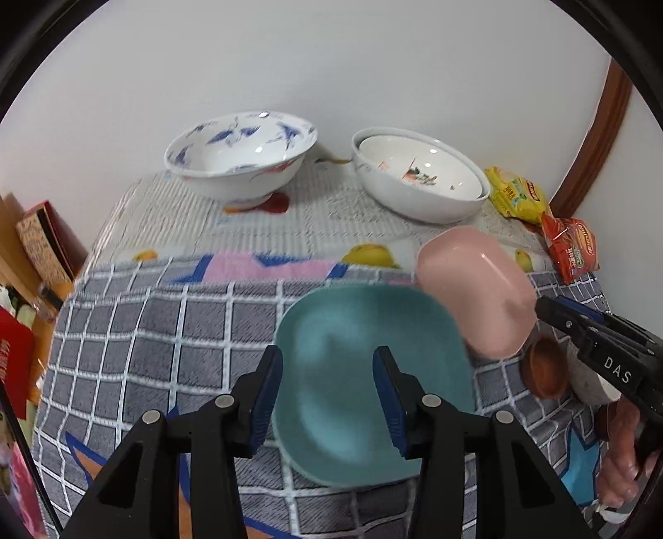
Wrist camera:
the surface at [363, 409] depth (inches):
6.6
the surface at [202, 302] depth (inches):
7.9
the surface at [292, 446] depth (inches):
5.4
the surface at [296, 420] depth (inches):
6.1
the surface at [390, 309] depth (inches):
7.8
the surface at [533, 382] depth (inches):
6.7
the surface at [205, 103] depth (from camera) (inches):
10.7
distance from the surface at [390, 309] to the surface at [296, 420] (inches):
4.3
